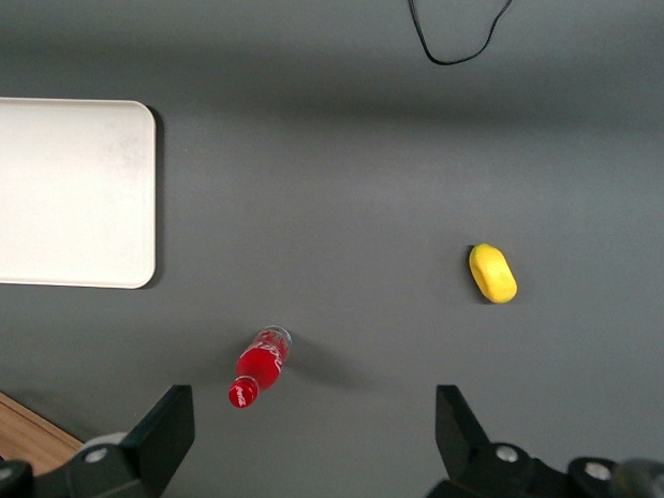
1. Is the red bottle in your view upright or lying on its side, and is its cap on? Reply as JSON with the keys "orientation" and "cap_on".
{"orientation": "lying on its side", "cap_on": true}
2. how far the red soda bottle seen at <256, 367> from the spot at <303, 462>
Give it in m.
0.242 meters
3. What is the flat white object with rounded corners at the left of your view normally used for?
Holding or carrying things
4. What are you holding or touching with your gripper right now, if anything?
Nothing
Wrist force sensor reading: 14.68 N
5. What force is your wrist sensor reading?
My wrist force sensor reads 14.68 N.
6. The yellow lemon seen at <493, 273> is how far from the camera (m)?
0.538 meters
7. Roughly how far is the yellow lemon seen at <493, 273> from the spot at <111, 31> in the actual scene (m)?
0.630 meters
